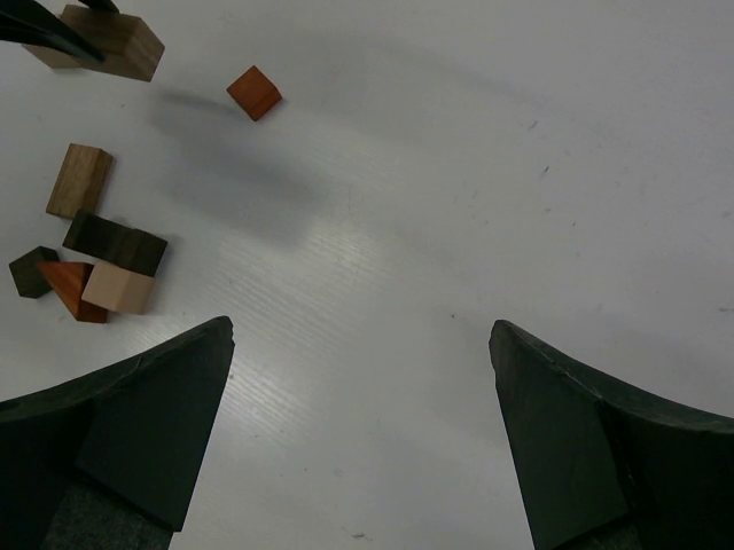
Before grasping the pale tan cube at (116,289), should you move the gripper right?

no

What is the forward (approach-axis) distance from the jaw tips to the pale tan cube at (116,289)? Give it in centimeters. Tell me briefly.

It's 10.8cm.

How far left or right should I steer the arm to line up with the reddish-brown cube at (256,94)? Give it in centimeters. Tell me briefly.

That's 8.9cm to the left.

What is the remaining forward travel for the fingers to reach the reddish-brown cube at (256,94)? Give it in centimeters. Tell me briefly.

Looks like 24.3cm.

